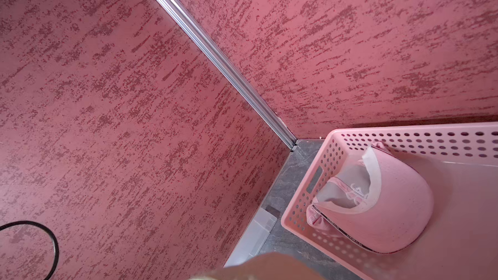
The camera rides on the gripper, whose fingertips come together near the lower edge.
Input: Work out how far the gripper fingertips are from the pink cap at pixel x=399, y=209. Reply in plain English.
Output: The distance from the fingertips to the pink cap is 13.1 inches.
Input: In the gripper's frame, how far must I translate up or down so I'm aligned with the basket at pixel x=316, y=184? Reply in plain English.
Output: In the gripper frame, the vertical correction needed to align with the basket at pixel x=316, y=184 is 6.1 inches down.
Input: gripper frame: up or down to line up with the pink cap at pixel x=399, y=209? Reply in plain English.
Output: To aim directly at the pink cap at pixel x=399, y=209, the end effector must shift, in its own frame, down.
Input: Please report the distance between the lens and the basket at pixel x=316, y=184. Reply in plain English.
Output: The camera is separated from the basket by 17.6 inches.
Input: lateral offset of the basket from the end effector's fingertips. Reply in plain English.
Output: Laterally, the basket lies away from the gripper tips by 5.0 inches right.
